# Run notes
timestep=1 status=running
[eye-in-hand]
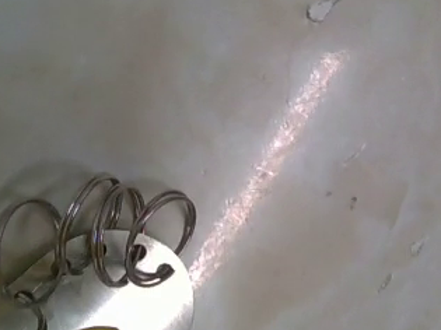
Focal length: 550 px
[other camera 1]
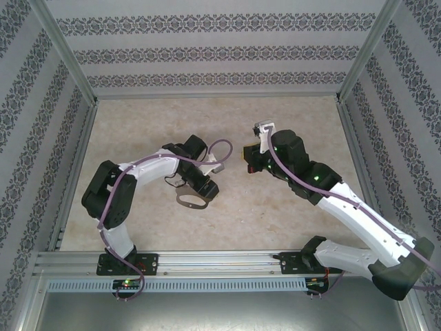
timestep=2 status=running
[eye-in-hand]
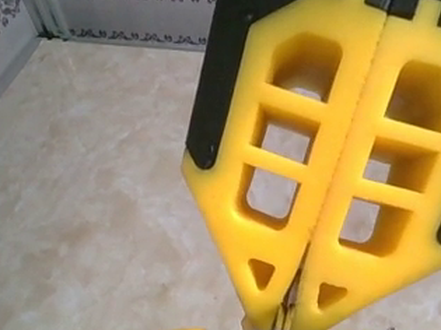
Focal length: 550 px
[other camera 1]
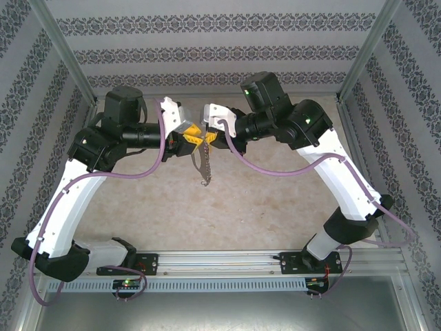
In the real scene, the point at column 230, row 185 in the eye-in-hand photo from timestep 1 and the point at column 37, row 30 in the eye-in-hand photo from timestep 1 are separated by 2in, point to point.
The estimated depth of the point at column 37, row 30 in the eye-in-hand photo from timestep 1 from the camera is 5in.
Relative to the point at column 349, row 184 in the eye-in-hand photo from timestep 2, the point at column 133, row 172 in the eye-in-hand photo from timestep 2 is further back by 23in.
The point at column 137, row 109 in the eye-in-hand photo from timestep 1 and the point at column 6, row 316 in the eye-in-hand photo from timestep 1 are 2in apart.
